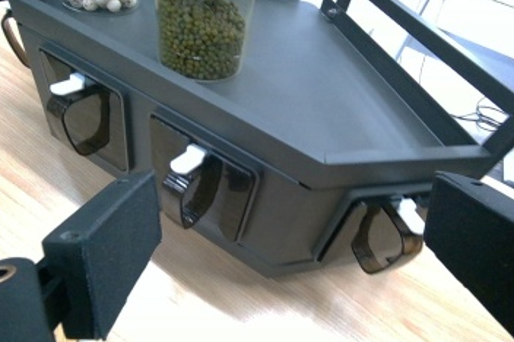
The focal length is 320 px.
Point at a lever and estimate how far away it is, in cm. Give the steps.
Position in the image: (186, 160)
Edges: (174, 173), (201, 149)
Span in the image = √((201 - 174)² + (173 - 149)²) = 36 px
Physical span ≈ 2.3 cm
Distance = focal length · physical span / span in the image = 320 · 2.3 / 36 = 20.4 cm
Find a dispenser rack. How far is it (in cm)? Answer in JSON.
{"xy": [335, 130], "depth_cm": 22.1}
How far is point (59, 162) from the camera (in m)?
0.311
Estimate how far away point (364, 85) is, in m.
0.275
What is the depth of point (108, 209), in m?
0.071
